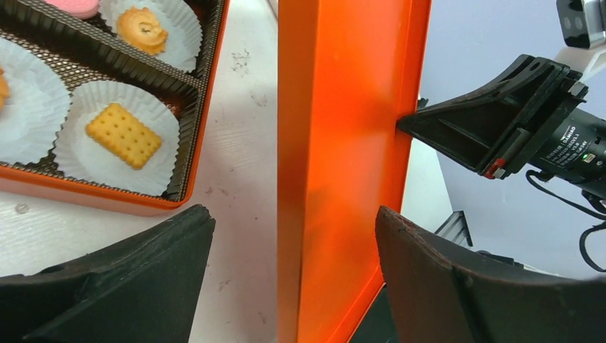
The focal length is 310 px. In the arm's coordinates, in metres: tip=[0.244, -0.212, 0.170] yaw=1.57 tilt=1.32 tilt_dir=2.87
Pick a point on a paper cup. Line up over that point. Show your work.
Paper cup: at (87, 162)
Where the gripper would land: (290, 210)
Offset right in the image ~ -0.062 m
Offset up in the image ~ 0.048 m
Image right, in the arm's axes = (cos(yaw), sin(yaw)) = (cos(1.57), sin(1.57)) = (0.001, 1.000)
Image up, in the arm's axes = (-sin(yaw), cos(yaw)) = (-1.000, 0.001)
Move = offset right * image right + offset up * image up = -0.062 * (0.001, 1.000) + 0.048 * (-1.000, 0.001) = (-0.048, -0.062) m
New position = tip + move = (0.244, -0.212) + (-0.048, -0.062) = (0.196, -0.274) m
Length of the move = sqrt((-0.048)**2 + (-0.062)**2) = 0.078 m
Lined up before moving (within 0.02 m)? 0.078 >= 0.02, so no
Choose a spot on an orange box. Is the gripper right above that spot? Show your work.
Orange box: at (352, 42)
Where the gripper would land: (290, 210)
Offset right in the image ~ 0.017 m
Offset up in the image ~ 0.093 m
Image right, in the arm's axes = (cos(yaw), sin(yaw)) = (cos(1.57), sin(1.57)) = (0.001, 1.000)
Image up, in the arm's axes = (-sin(yaw), cos(yaw)) = (-1.000, 0.001)
Move = offset right * image right + offset up * image up = 0.017 * (0.001, 1.000) + 0.093 * (-1.000, 0.001) = (-0.093, 0.017) m
New position = tip + move = (0.244, -0.212) + (-0.093, 0.017) = (0.151, -0.195) m
Length of the move = sqrt((-0.093)**2 + 0.017**2) = 0.095 m
Lined up (within 0.02 m)? 0.095 >= 0.02, so no
